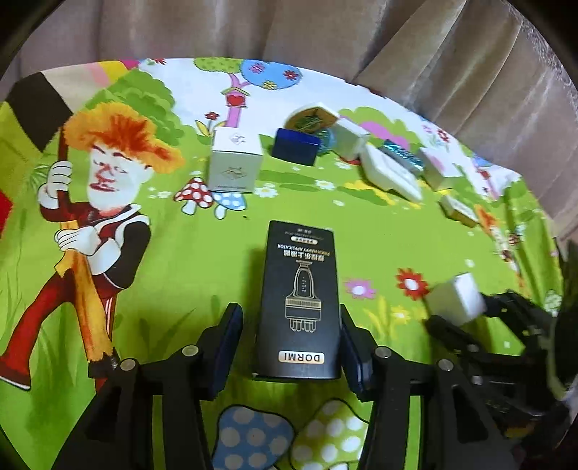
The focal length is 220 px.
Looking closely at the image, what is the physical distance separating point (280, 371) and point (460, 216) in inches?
12.37

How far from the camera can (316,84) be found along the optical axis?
29.3 cm

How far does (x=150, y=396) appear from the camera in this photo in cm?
6.0

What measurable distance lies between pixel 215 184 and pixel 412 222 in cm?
20.6

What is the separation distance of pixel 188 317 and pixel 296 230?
8.2 cm

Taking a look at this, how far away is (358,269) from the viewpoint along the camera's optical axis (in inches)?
6.55

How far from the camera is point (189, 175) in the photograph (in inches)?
7.22

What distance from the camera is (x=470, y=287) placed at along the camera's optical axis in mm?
135

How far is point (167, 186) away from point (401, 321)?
0.734 feet

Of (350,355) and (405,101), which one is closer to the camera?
(350,355)

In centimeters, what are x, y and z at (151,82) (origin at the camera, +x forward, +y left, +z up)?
(18.5, 17.0, 21.3)

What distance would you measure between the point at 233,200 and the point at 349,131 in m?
0.162

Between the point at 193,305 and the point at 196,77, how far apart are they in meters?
0.318

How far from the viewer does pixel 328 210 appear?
0.196 metres

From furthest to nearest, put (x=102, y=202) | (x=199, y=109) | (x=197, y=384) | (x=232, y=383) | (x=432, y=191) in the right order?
(x=432, y=191) → (x=199, y=109) → (x=102, y=202) → (x=232, y=383) → (x=197, y=384)

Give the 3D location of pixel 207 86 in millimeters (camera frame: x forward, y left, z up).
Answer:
(243, 112, 234)

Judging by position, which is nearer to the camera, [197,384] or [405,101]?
[197,384]

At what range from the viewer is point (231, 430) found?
8.9cm

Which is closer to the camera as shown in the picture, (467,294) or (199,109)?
(467,294)

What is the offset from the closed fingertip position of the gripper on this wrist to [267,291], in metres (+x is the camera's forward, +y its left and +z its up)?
(-0.030, 0.008, 0.016)

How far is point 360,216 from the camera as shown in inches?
7.96

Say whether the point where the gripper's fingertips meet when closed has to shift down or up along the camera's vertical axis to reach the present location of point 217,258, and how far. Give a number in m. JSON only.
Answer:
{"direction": "up", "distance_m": 0.029}

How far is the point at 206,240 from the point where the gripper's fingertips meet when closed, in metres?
0.072

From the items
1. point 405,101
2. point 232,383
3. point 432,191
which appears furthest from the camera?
point 405,101

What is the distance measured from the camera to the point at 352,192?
22.1 centimetres

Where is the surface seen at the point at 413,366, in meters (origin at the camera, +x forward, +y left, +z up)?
(0.068, -0.050, -0.046)

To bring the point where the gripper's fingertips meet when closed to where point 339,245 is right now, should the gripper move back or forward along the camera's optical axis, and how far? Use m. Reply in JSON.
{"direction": "forward", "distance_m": 0.045}
